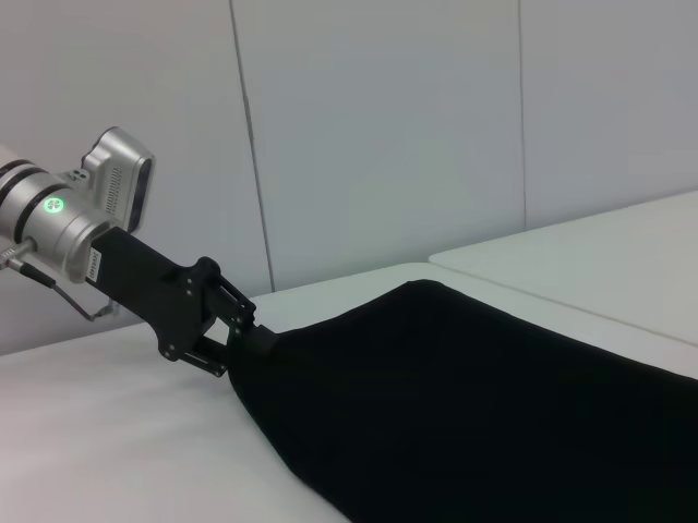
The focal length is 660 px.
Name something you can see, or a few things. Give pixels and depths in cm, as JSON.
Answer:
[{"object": "shirt", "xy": [457, 393], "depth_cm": 47.0}]

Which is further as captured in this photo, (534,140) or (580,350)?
(534,140)

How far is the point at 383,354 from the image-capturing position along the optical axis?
0.550 meters

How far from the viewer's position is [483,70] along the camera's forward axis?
88.7 centimetres

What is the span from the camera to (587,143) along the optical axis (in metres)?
0.984

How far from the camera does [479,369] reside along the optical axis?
504mm

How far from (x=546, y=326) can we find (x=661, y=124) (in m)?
0.608

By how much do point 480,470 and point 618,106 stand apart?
2.556 feet

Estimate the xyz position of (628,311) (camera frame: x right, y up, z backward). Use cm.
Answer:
(24.6, -4.4, -60.1)

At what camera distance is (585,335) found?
0.557 meters

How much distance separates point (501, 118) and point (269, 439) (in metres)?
0.624

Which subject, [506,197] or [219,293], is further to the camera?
[506,197]

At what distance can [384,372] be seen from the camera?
0.519 m

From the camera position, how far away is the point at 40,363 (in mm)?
636

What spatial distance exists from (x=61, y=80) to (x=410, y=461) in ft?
1.754

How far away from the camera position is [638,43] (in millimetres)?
986

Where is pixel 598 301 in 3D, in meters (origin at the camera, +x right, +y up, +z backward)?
(0.232, -0.037, -0.636)

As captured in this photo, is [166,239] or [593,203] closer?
[166,239]
